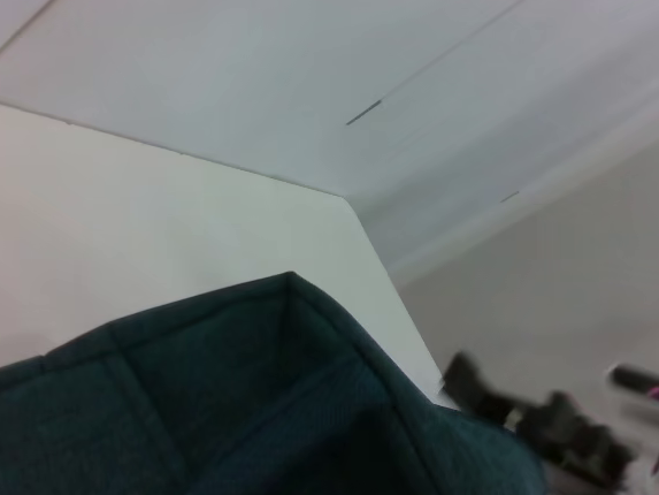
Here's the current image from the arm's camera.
Camera distance of the point at 87,28? (Unit: metres)
=> 0.423 m.
Depth to the point at 220,162, please. (Unit: metres)
=> 0.681 m.
Is the point at 482,295 nearer to the point the photo was taken from than the point at 523,134?
=> No.
Which lies at the greater depth: the point at 451,271 or the point at 399,145?
=> The point at 451,271.
